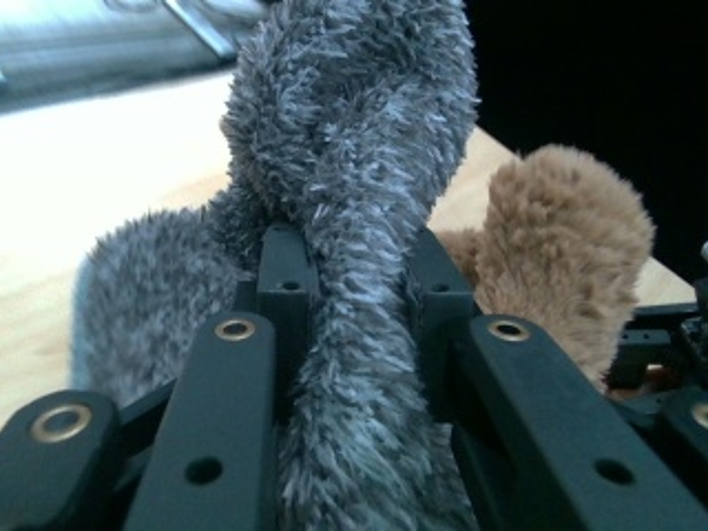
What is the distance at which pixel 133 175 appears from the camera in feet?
1.138

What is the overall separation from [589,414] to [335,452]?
0.035m

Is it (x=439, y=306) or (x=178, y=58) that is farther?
(x=178, y=58)

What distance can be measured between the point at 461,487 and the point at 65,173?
1.157 ft

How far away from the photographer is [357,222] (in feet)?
0.302

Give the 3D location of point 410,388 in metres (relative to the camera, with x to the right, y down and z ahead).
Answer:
(0.009, 0.020, 0.080)

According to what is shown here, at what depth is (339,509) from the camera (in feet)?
0.229

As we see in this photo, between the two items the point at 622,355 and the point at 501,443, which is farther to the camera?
the point at 622,355

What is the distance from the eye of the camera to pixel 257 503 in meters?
0.047

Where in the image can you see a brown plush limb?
[560,248]

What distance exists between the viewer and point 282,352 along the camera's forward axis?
83 millimetres

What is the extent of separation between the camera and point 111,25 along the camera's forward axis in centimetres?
155.3

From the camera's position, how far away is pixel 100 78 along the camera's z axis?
1.349m

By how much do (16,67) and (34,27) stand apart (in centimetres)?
24.6

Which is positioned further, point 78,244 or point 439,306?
point 78,244

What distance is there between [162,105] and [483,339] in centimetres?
41.7

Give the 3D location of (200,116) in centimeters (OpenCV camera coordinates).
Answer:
(-13.8, -13.4, 41.8)

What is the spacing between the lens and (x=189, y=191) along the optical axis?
354mm
